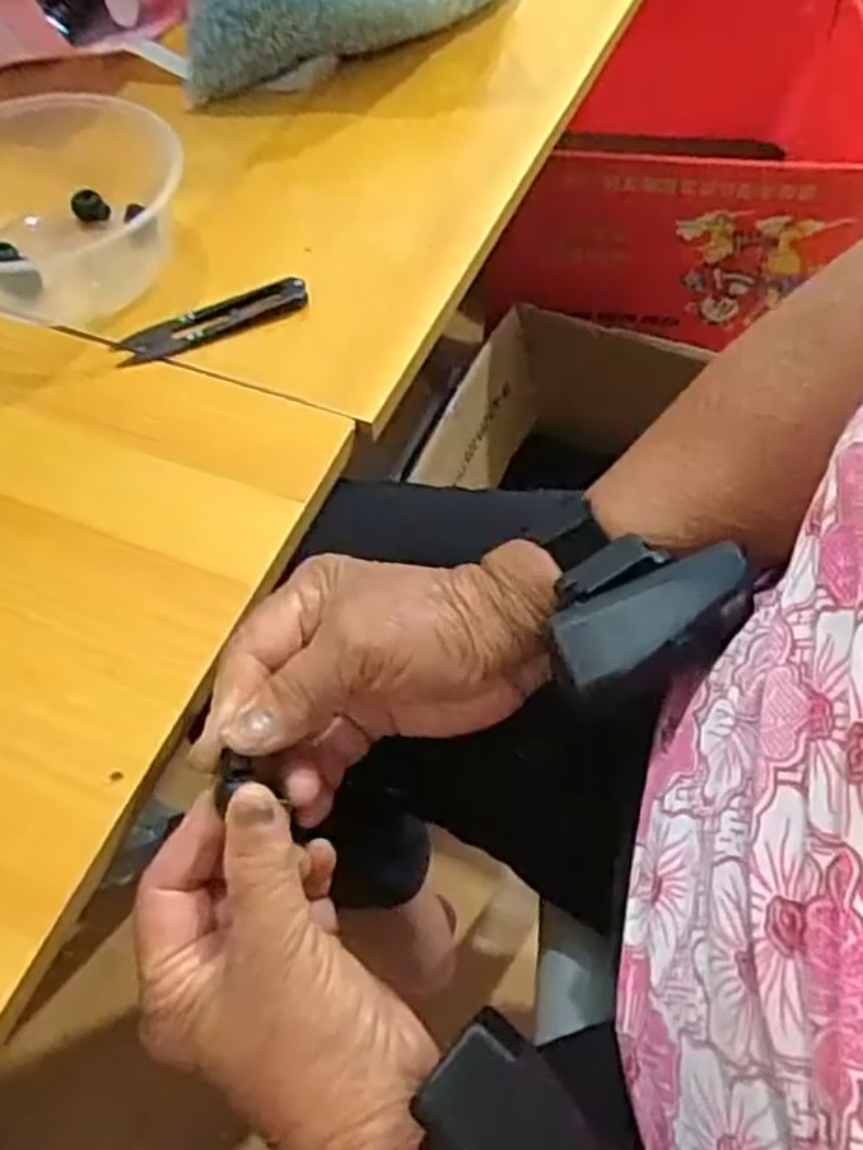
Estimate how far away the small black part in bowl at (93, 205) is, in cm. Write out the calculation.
Edge pixels: (70, 208), (110, 208)
Real size ≈ 2.3 cm
Size in pixels = 110 - 70 = 40 px
Focal length ≈ 890 px
Depth = focal length × real size / size in pixels = 890 × 2.3 / 40 = 51.2 cm
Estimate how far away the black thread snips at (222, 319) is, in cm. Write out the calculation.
Edge pixels: (126, 354), (306, 287)
Real size ≈ 9.9 cm
Size in pixels = √((306 - 126)² + (354 - 287)²) = 192 px
Depth = focal length × real size / size in pixels = 890 × 9.9 / 192 = 45.9 cm
